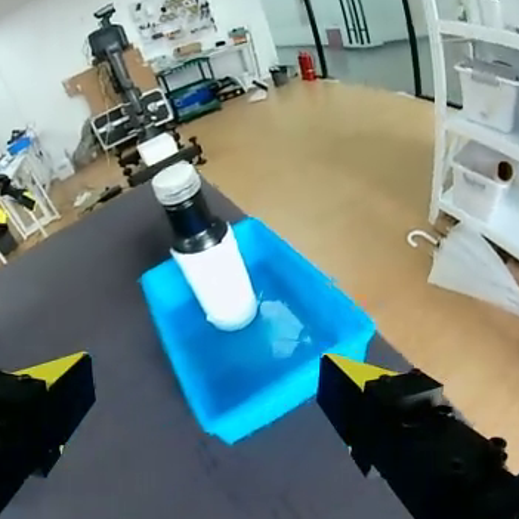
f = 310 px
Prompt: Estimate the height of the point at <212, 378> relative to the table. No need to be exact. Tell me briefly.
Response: Its height is 0 centimetres.

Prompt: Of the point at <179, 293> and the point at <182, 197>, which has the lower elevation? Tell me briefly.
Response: It's the point at <179, 293>.

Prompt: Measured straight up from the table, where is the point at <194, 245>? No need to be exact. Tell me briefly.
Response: Its height is 13 centimetres.

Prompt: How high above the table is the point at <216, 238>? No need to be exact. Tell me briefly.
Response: It's 13 centimetres up.

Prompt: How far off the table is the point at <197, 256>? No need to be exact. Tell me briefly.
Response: Its height is 12 centimetres.

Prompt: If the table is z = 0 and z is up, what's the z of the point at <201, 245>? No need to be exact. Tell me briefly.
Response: It's 13 centimetres up.

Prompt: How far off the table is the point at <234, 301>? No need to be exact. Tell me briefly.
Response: It's 5 centimetres up.

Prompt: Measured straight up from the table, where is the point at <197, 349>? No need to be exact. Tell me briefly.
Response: Its height is 0 centimetres.

